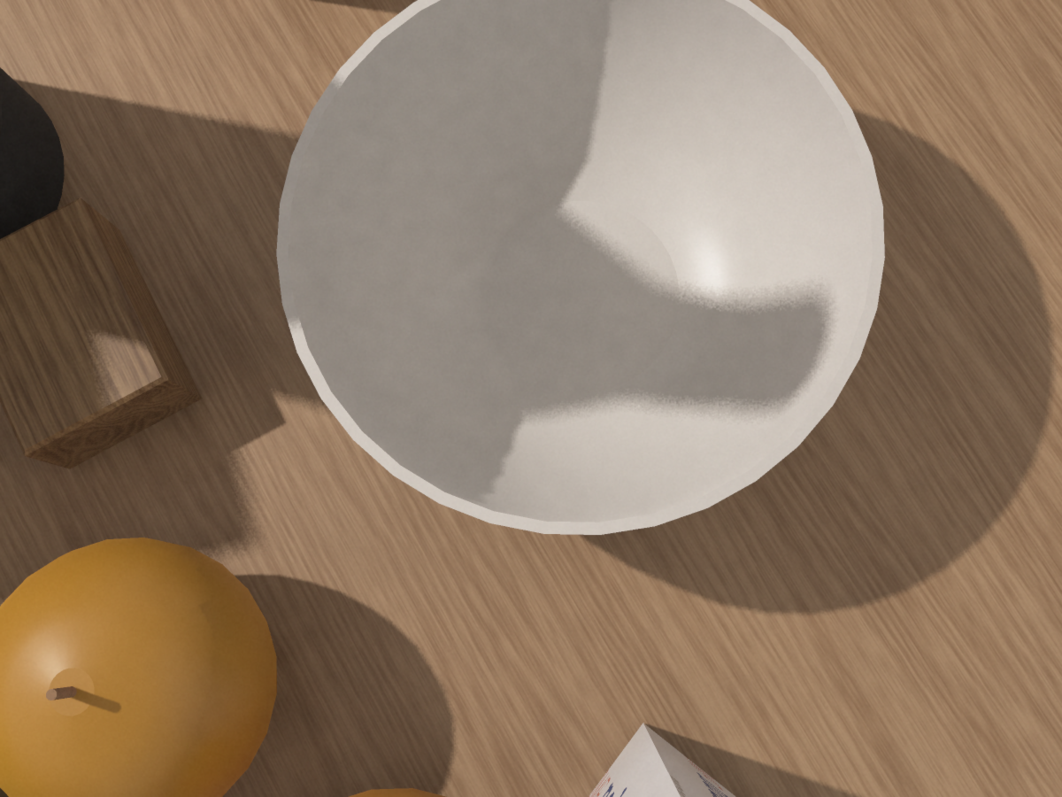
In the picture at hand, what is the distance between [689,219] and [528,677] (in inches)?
5.65

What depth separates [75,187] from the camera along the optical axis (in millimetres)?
368

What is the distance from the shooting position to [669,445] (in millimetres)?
325

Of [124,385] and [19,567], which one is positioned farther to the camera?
[19,567]

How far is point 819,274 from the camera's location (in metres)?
0.31

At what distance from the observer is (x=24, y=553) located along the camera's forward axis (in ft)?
1.14

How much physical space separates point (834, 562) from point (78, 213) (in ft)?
0.79

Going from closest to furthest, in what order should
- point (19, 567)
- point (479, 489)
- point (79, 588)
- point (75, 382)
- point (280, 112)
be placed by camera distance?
point (79, 588)
point (479, 489)
point (75, 382)
point (19, 567)
point (280, 112)

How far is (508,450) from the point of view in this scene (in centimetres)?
32.9

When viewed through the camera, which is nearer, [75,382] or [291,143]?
[75,382]

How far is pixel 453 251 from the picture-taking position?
1.152 ft

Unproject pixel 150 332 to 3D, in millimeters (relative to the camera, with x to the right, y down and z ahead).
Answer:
(-109, -19, 333)

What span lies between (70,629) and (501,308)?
14.9 cm

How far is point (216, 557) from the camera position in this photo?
0.34m

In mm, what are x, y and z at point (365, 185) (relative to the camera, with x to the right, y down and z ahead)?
(-47, -60, 328)

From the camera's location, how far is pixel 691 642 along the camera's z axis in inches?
13.10

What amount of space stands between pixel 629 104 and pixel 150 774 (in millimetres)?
223
